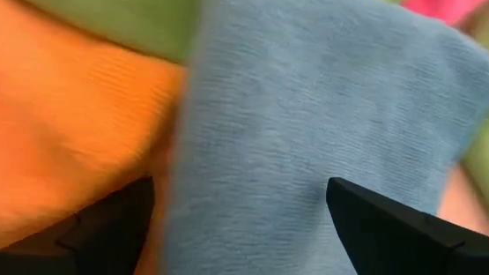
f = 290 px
### How far is the orange towel at (45, 111) displaced sideways from the gripper fingers?
Left 6.5 centimeters.

### I need the approach-axis distance from the fingertips to the blue towel at (308, 111).
0.9 centimeters.

### Sideways move to line up with the blue towel at (308, 111), please.
Right 2.4 centimeters.

